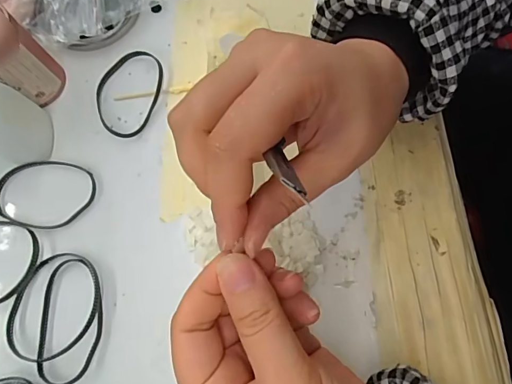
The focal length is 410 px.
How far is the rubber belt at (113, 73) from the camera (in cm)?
30.4
